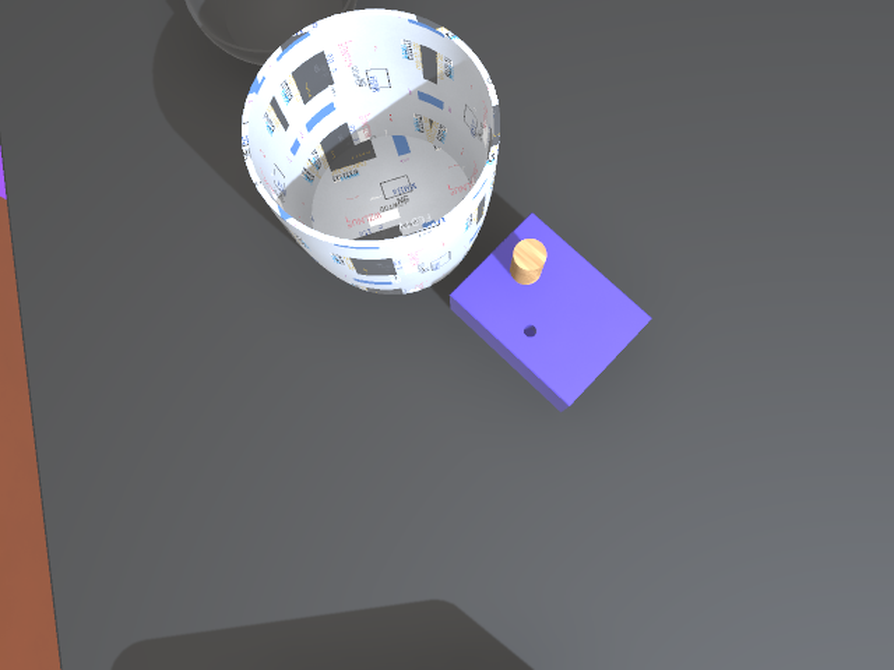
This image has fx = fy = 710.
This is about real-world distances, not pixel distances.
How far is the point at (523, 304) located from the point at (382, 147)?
Approx. 111 mm.
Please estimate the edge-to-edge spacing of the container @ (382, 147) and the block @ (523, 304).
Approx. 8 mm.
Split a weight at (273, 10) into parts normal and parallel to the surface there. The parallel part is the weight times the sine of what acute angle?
Approx. 0°.
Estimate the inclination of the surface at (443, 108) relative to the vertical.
Approx. 5°.
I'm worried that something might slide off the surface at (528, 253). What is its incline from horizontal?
Approx. 0°.
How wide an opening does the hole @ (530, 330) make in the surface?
Approx. 6 mm.
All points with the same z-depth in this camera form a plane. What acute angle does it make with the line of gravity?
Approx. 78°.
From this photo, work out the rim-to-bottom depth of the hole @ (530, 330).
Approx. 8 mm.
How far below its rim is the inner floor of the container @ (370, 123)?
Approx. 85 mm.
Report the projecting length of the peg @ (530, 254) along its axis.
Approx. 22 mm.
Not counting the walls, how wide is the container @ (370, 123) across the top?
Approx. 91 mm.
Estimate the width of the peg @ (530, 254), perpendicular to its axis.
Approx. 14 mm.
